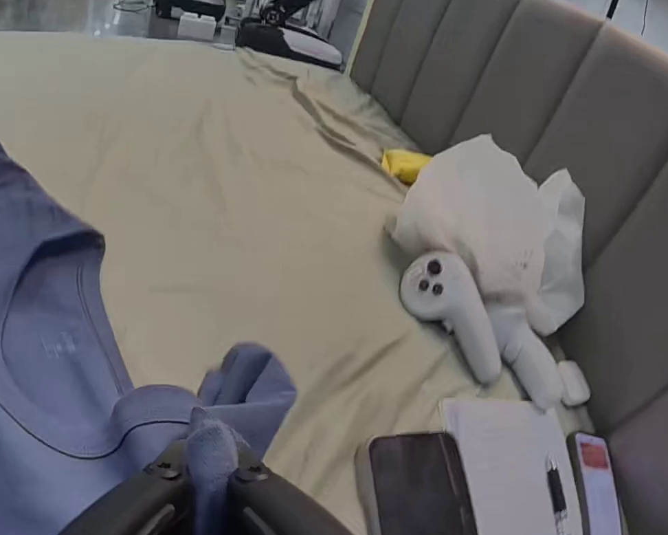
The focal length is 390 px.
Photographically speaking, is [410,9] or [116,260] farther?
[410,9]

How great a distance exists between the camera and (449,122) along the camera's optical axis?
62.4 cm

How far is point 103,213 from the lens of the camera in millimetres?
287

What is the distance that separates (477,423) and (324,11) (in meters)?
4.291

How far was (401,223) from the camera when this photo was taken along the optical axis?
41.2cm

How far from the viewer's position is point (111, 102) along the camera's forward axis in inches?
17.09

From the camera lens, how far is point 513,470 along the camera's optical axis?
0.903 ft

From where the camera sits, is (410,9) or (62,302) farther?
(410,9)

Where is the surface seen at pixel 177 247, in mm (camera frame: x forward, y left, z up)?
(296, 125, 16)

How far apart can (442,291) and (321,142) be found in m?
0.307

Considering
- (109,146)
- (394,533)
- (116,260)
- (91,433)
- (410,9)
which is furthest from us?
(410,9)

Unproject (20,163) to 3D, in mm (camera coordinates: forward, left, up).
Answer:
(286, 300, 109)

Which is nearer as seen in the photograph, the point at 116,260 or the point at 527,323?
the point at 116,260

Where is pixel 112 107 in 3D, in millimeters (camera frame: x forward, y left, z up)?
(423, 276, 216)

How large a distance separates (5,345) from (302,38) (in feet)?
8.254

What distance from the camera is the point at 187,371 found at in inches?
8.84

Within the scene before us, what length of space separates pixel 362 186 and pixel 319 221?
12.0cm

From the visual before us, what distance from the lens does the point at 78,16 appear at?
2.571 m

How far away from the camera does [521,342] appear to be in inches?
14.23

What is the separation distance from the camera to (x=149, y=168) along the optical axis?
35.8 cm

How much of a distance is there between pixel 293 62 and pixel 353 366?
825 mm

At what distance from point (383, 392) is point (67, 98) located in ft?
1.697

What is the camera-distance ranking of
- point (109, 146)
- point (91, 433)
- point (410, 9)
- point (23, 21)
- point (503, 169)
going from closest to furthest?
point (91, 433) < point (109, 146) < point (503, 169) < point (410, 9) < point (23, 21)
